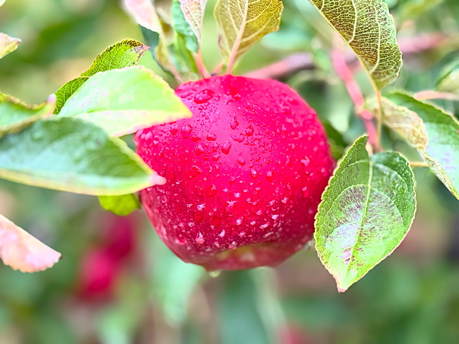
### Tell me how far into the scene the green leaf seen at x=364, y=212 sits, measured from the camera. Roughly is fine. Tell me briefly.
Estimated at 0.25 m.

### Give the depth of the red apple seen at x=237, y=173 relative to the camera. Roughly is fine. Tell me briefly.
Roughly 0.25 m from the viewpoint.

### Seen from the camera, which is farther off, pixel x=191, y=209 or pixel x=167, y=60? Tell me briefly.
Farther: pixel x=167, y=60

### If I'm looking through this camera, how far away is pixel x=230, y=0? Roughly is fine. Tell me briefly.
Roughly 0.26 m.

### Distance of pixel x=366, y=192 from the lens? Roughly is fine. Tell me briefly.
Close to 0.26 m.

